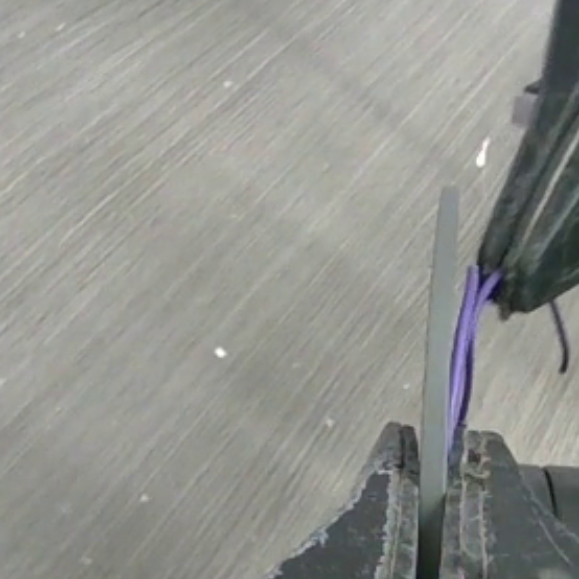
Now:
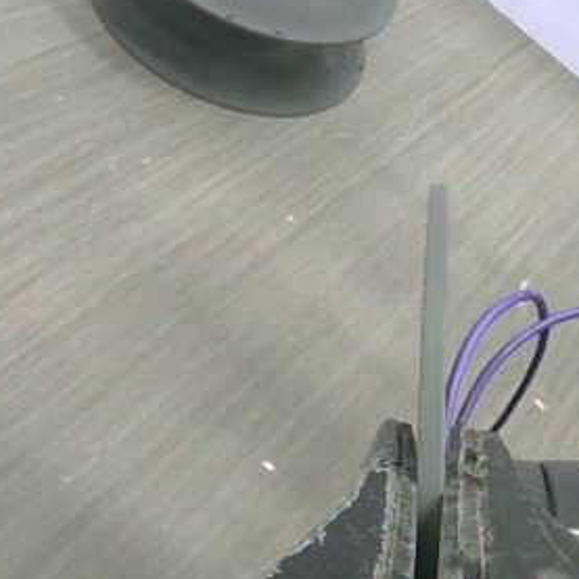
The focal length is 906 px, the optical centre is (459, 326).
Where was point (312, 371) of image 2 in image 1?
[261, 248]
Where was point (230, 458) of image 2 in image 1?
[177, 347]
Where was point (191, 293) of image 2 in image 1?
[121, 172]
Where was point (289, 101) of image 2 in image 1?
out of view
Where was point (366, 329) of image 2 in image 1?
[317, 200]
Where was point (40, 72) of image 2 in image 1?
out of view
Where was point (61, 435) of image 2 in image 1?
out of view
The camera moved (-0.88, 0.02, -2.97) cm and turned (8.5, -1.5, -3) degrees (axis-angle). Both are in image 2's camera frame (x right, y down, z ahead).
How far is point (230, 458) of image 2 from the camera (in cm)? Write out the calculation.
Same point in image 1: (177, 347)
Lens distortion: small
Corrected for the turn = (177, 347) rotated by (-8.5, 1.5, 3) degrees = (195, 468)
Parallax in x = 195 - 230 = -35 px
Pixels from centre = 195 - 459 = -264 px
Depth = (focal length * move right - pixels from centre * move ahead) / parallax = (906 * (-0.88) - (-264) * (-2.97)) / (-35) = (-797.28 - 784.08) / (-35) = -1581.36 / (-35) = 45.2 cm
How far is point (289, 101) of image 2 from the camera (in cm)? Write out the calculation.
Same point in image 1: out of view, so can't triangulate
Estimated depth ≈ 62.2 cm
